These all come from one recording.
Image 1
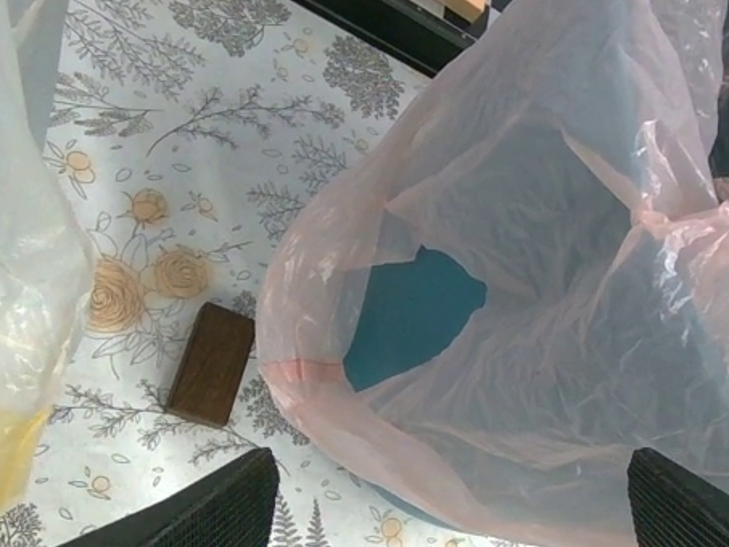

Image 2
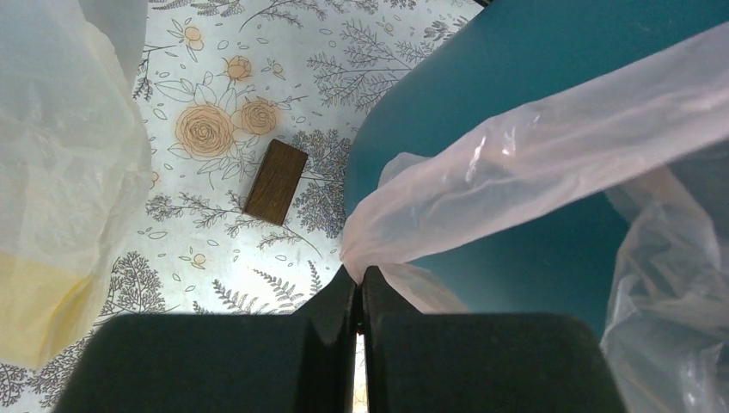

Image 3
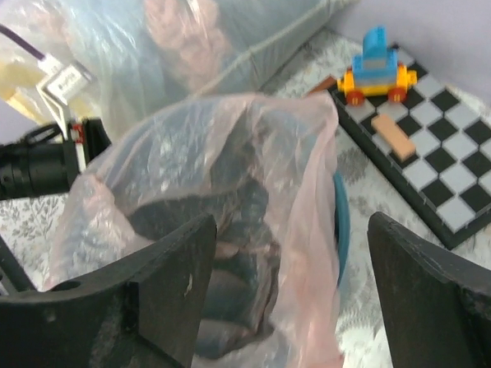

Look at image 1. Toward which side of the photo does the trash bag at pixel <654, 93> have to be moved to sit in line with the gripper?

Left

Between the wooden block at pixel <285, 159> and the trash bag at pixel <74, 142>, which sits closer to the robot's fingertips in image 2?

The trash bag

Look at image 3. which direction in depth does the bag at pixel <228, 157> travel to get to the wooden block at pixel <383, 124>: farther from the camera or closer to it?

Farther

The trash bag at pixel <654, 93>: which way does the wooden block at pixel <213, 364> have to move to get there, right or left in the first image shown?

Right

